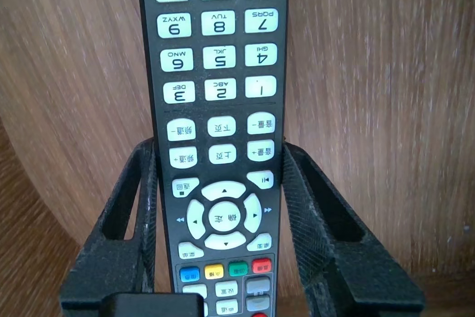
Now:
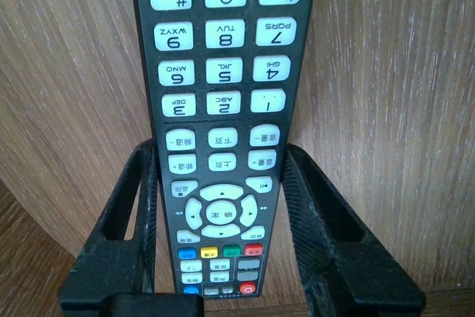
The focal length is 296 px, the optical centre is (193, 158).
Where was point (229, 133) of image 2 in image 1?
[227, 120]
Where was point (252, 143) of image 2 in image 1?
[250, 131]
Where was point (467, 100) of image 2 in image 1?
[417, 102]
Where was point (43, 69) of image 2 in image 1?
[77, 79]
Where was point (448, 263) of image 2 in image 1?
[422, 249]
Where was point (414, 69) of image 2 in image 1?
[373, 77]
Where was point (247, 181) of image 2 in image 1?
moved
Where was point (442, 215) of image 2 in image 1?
[411, 202]
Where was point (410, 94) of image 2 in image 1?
[372, 97]
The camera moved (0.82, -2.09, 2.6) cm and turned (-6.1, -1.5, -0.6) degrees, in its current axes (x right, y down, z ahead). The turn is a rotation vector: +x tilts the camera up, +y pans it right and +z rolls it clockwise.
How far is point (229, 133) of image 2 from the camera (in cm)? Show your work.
Match in image 1: (227, 120)
Lens distortion: small
Without the rotation = (227, 120) rotated by (6.1, 1.5, 0.6) degrees = (236, 88)
Disparity in y = 88 - 133 = -45 px
Pixels from centre = 88 - 158 = -70 px
Depth = (focal length * move down - pixels from centre * move ahead) / disparity = (296 * (-2.09) - (-70) * 2.6) / (-45) = (-618.64 - (-182)) / (-45) = -436.64 / (-45) = 9.7 cm
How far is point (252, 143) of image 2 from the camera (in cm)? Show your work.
Match in image 1: (250, 131)
Lens distortion: small
Without the rotation = (250, 131) rotated by (6.1, 1.5, 0.6) degrees = (259, 99)
Disparity in y = 99 - 143 = -44 px
Pixels from centre = 99 - 158 = -59 px
Depth = (focal length * move down - pixels from centre * move ahead) / disparity = (296 * (-2.09) - (-59) * 2.6) / (-44) = (-618.64 - (-153.4)) / (-44) = -465.24 / (-44) = 10.6 cm
